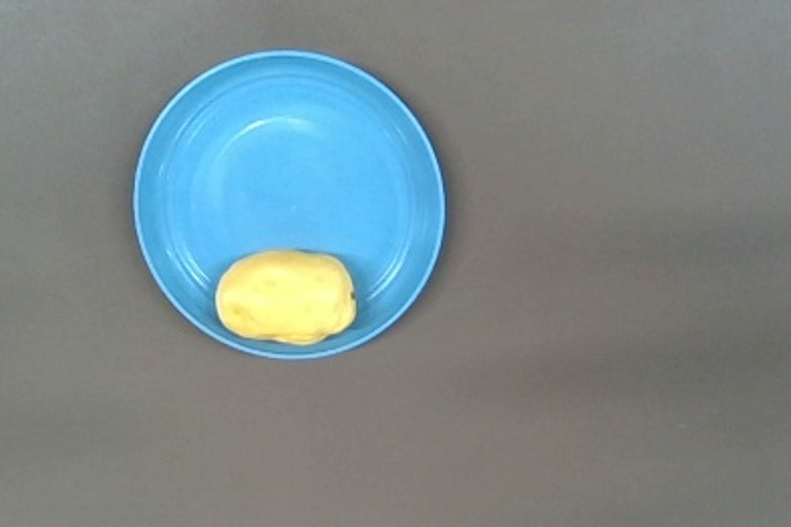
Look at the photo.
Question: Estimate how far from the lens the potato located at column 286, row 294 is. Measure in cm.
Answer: It's about 48.5 cm away.

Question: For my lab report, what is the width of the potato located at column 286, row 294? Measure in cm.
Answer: I'd estimate 5.9 cm.

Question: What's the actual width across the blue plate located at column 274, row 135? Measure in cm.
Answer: The blue plate located at column 274, row 135: about 20.0 cm.

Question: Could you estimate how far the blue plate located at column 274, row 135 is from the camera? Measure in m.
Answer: I'd estimate 0.503 m.

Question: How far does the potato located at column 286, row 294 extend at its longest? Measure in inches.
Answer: Approximately 3.5 in.

